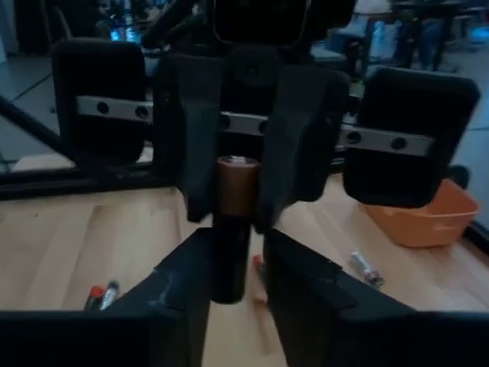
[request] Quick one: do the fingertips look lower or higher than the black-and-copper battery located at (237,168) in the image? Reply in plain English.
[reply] In the image, the fingertips appear lower than the black-and-copper battery located at (237,168).
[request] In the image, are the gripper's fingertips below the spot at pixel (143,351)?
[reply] No.
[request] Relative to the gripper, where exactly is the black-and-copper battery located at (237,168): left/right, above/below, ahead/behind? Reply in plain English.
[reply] 0.0 centimetres to the right, 2.5 centimetres up and 0.0 centimetres back from the fingertips.
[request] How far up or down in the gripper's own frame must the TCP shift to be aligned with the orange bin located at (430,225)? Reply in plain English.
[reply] For the arm to point straight at the orange bin located at (430,225), its up/down shift in the gripper's own frame is 13.2 centimetres down.
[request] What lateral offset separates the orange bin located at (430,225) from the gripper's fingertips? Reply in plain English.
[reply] 27.0 centimetres to the right, more or less.
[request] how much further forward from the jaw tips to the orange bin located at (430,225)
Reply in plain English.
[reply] About 26.6 centimetres, forward only.
